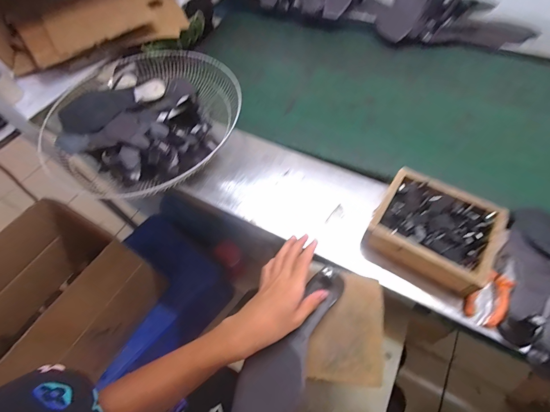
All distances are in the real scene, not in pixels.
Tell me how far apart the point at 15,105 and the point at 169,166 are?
1.908 ft

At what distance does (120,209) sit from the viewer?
4.922ft

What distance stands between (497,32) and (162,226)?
1.25 m

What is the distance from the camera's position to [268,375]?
358 millimetres

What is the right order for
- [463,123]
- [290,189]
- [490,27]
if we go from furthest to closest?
[490,27] → [463,123] → [290,189]

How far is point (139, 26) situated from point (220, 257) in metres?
0.80

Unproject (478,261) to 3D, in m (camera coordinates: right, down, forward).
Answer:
(0.309, 0.084, 0.431)

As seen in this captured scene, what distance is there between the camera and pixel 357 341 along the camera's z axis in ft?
1.34

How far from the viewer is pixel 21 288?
81.0 centimetres

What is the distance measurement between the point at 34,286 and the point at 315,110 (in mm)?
944

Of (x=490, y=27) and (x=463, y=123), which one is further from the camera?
(x=490, y=27)

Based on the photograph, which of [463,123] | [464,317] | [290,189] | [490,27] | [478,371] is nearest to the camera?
[464,317]

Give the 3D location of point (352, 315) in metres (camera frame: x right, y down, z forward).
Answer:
(0.114, 0.162, 0.421)

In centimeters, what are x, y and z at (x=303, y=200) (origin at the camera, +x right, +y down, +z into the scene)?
(5.7, -1.0, 57.0)

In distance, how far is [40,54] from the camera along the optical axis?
795 mm

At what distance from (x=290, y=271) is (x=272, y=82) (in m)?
0.61

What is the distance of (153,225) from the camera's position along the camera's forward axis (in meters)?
1.15

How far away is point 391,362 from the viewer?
51.6 centimetres

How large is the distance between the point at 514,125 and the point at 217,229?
97.0cm

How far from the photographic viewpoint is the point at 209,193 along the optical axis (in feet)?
1.94

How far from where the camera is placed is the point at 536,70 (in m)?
0.73

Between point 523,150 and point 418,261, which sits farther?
point 523,150
